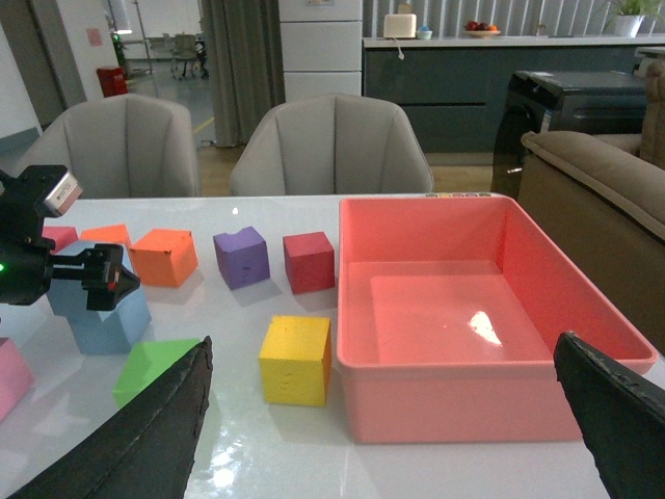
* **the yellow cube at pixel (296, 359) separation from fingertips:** 290 mm
